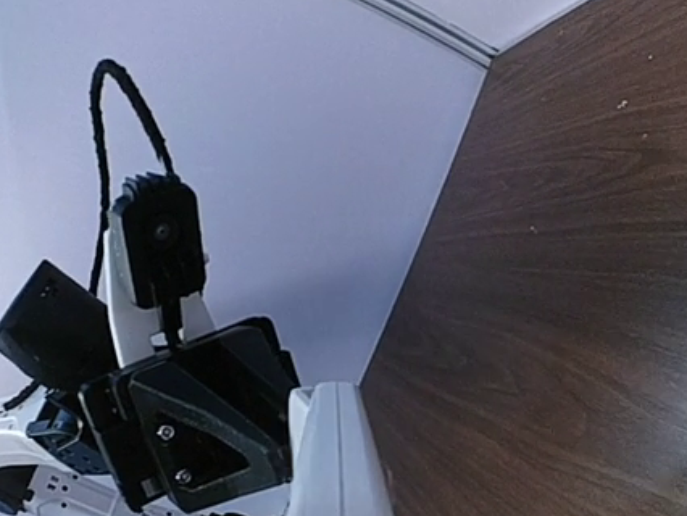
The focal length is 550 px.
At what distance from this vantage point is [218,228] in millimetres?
748

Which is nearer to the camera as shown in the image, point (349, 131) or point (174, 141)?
point (174, 141)

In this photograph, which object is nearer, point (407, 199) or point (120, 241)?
point (120, 241)

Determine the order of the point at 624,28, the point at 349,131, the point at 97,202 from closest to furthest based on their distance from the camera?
the point at 624,28 < the point at 97,202 < the point at 349,131

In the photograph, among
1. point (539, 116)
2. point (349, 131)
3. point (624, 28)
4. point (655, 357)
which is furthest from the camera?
point (349, 131)

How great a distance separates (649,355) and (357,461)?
0.267 metres

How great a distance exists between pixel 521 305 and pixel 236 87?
1.689ft

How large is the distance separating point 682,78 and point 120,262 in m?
0.399

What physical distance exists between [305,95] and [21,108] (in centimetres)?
42.3

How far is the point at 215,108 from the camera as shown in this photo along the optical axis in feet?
2.447

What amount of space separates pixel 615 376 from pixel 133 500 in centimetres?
28.4

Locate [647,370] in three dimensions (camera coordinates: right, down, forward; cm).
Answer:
(18.1, 6.6, 28.7)

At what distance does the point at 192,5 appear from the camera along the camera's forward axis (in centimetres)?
73.6

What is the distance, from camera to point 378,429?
0.616 m

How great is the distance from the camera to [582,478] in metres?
0.296

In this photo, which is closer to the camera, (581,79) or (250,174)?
(581,79)

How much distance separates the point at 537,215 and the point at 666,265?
0.619 ft

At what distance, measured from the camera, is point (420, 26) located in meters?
0.803

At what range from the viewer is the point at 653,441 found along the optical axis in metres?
0.259

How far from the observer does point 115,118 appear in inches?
28.08

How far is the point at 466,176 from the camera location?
69.0 cm

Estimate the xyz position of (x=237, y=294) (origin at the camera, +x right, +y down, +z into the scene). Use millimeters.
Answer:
(-147, 50, 753)

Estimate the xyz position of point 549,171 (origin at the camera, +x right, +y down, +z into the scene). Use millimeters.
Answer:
(198, -83, 498)
